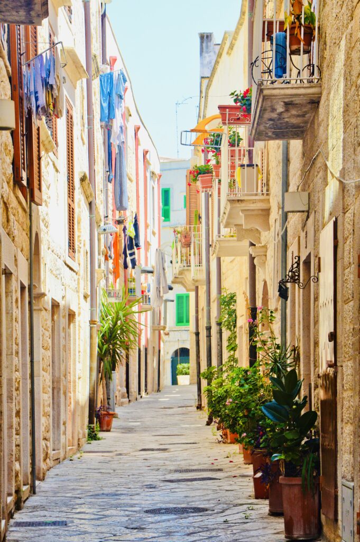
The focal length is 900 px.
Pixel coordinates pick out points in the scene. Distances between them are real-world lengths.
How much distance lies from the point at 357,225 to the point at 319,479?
231cm

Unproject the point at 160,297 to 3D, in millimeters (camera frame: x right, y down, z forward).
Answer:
(-742, 1041, 35219)

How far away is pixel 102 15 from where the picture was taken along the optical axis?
25.7 m

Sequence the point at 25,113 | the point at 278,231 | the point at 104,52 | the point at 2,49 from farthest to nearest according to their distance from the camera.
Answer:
the point at 104,52 > the point at 278,231 > the point at 25,113 > the point at 2,49

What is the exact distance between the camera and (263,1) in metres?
9.03

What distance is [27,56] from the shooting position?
9.86 meters

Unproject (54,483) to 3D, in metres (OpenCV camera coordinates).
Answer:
(-1.47, 2.48, 10.55)

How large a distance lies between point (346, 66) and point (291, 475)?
322cm

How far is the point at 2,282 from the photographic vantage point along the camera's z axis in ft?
24.7

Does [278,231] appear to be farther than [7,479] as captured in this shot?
Yes

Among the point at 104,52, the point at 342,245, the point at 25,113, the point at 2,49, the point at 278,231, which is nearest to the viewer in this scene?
the point at 342,245

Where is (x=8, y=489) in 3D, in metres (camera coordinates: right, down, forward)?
(-1.56, 1.99, 8.23)

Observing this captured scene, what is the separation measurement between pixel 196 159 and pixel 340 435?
2822 centimetres

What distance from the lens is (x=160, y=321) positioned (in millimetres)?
42469

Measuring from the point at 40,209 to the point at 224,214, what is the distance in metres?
3.60

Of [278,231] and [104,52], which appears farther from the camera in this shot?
[104,52]

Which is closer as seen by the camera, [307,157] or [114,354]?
[307,157]

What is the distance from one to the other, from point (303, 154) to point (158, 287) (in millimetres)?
25917

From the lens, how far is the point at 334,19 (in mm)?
6984

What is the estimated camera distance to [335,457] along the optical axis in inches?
255

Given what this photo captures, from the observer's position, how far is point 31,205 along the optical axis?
9.76 meters

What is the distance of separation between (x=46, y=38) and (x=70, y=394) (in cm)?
545

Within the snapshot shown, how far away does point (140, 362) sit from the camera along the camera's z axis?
3453 cm
